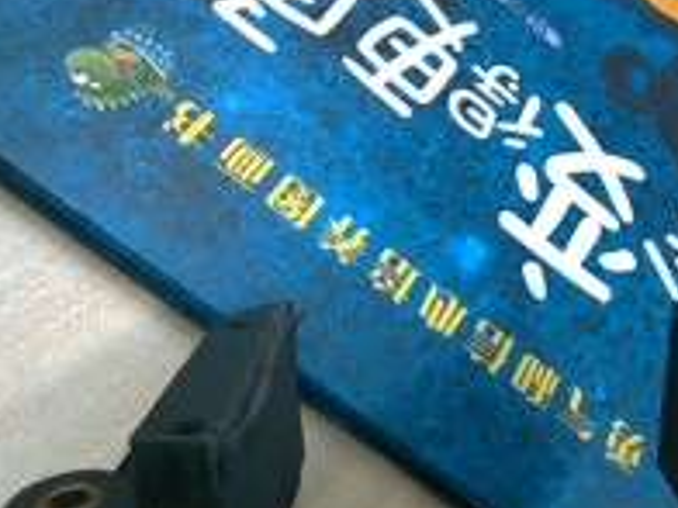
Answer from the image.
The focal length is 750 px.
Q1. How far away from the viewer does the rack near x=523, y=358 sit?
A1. not in the image

